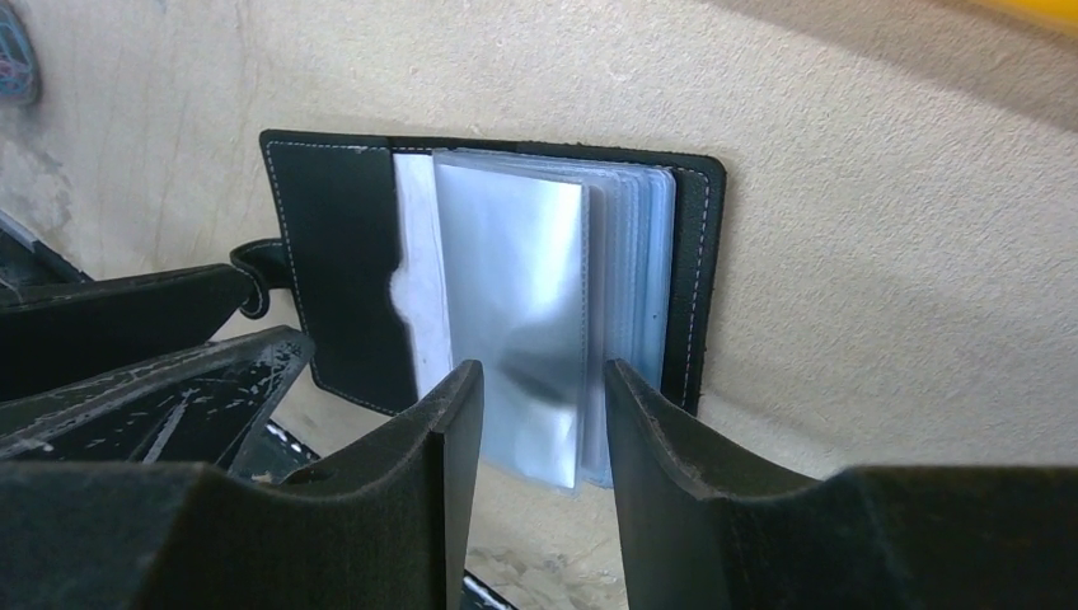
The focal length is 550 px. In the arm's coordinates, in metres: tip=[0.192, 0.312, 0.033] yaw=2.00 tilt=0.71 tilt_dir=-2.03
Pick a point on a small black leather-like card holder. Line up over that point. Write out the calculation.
Small black leather-like card holder: at (331, 259)
Going straight down, the gripper lands at: (552, 362)
Offset right in the image ≈ -0.094 m
Offset up in the image ≈ 0.015 m
Image right, in the arm's axes = (cos(yaw), sin(yaw)) = (cos(2.00), sin(2.00)) = (-0.416, 0.909)
Image up, in the arm's axes = (-sin(yaw), cos(yaw)) = (-0.909, -0.416)
Move = offset right · image right + offset up · image up = -0.094 · (-0.416, 0.909) + 0.015 · (-0.909, -0.416) = (0.025, -0.092) m
Target = tip + move = (0.192, 0.312) + (0.025, -0.092) = (0.217, 0.220) m
Distance to move = √(0.025² + (-0.092)²) = 0.095 m
Lined up before moving (within 0.02 m)? 0.095 ≥ 0.02, so no
